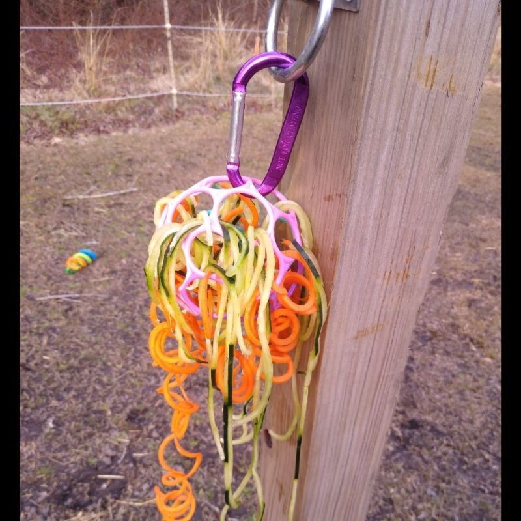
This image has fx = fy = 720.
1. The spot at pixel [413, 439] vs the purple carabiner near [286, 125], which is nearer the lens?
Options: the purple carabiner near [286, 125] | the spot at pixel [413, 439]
the purple carabiner near [286, 125]
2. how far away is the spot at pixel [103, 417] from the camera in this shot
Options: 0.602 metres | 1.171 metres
0.602 metres
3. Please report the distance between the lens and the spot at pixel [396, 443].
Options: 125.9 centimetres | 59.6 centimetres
59.6 centimetres
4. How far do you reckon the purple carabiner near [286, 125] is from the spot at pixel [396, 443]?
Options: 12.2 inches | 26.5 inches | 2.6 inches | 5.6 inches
12.2 inches
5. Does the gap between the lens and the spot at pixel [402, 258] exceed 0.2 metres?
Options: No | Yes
Yes
